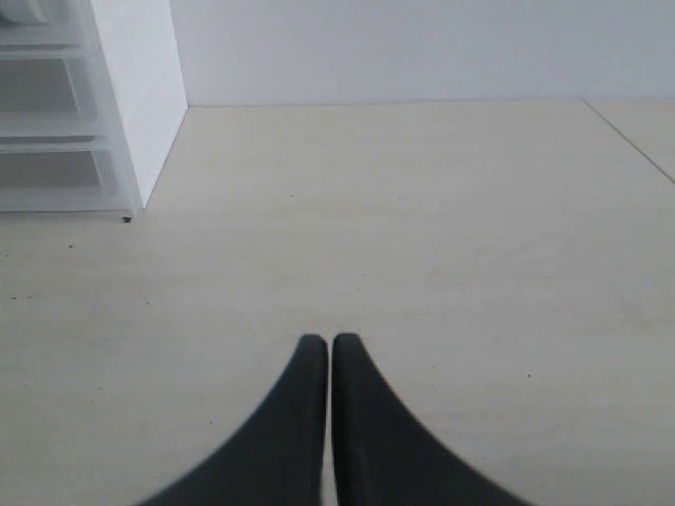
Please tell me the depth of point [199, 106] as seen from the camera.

658 mm

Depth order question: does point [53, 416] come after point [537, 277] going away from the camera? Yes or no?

No

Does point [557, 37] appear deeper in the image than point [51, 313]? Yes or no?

Yes

